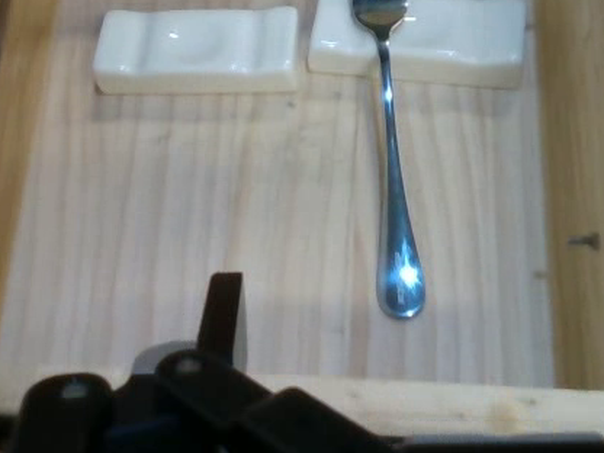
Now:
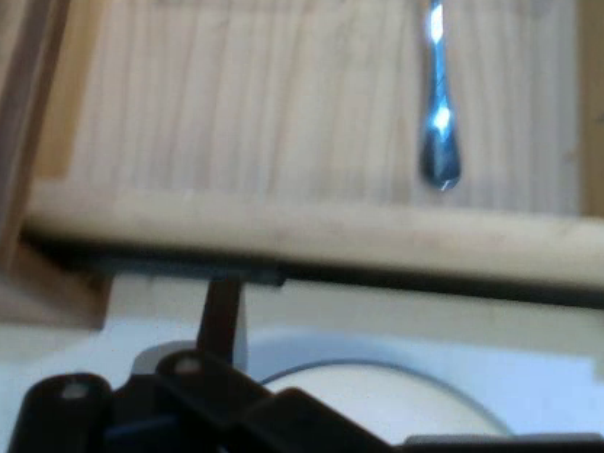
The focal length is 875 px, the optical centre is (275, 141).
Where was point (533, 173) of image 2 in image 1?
[504, 294]
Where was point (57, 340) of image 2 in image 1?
out of view
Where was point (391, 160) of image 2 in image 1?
[350, 284]
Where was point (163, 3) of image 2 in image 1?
[99, 117]
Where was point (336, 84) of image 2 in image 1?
[288, 200]
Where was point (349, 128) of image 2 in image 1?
[303, 249]
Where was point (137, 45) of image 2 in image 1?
[73, 164]
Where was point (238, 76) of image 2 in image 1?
[183, 194]
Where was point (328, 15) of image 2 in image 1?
[277, 121]
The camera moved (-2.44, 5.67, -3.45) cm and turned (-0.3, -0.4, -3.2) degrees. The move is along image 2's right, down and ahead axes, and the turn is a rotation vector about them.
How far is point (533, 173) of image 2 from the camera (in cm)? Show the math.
Match in image 1: (504, 294)
Lens distortion: small
With the camera's turn undone = (504, 294) rotated by (0.3, 0.4, 3.2) degrees = (502, 302)
Disparity in y = 302 - 173 = 129 px
Pixels from centre = 302 - 141 = 161 px
Depth = (focal length * move down - pixels from centre * move ahead) / disparity = (875 * 5.67 - 161 * (-3.45)) / 129 = (4961.25 - (-555.45)) / 129 = 5516.7 / 129 = 42.8 cm
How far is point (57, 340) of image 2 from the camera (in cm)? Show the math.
Match in image 1: out of view, so can't triangulate
Estimated depth: about 45.2 cm
